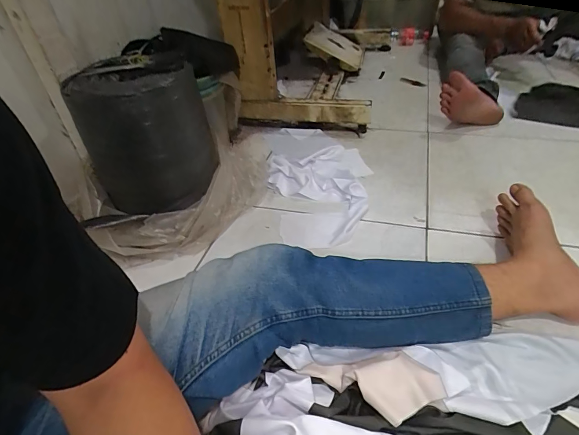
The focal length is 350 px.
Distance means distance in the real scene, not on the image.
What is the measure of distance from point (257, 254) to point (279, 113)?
2.117 feet

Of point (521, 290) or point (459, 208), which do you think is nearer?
point (521, 290)

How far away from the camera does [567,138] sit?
829 millimetres

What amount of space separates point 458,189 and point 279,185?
382 mm

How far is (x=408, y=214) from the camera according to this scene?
68.6 centimetres

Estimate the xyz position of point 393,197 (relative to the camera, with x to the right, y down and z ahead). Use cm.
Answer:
(21.6, -4.2, 72.2)

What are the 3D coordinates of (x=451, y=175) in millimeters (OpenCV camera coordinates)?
(359, -92, 774)

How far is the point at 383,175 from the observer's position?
798mm

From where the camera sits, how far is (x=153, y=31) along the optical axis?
90.5 centimetres

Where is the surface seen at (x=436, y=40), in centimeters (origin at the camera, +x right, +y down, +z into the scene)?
(55.9, -67.3, 132.6)

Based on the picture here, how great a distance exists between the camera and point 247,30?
978mm

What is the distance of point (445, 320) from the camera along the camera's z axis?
0.438 m

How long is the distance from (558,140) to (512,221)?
42.4 cm

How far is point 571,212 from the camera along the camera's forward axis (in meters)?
0.606

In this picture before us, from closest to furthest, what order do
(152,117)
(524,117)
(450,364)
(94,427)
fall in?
(94,427) < (450,364) < (152,117) < (524,117)

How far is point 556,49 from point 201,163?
1270 millimetres

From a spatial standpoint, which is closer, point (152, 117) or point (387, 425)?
point (387, 425)

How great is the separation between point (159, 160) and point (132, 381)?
0.435 m

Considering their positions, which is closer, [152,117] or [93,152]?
[152,117]

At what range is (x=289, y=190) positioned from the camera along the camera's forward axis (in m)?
0.772

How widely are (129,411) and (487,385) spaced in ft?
1.315

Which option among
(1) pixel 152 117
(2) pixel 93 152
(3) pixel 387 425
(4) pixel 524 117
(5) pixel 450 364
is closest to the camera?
(3) pixel 387 425

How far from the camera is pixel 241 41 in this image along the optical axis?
101.9 centimetres
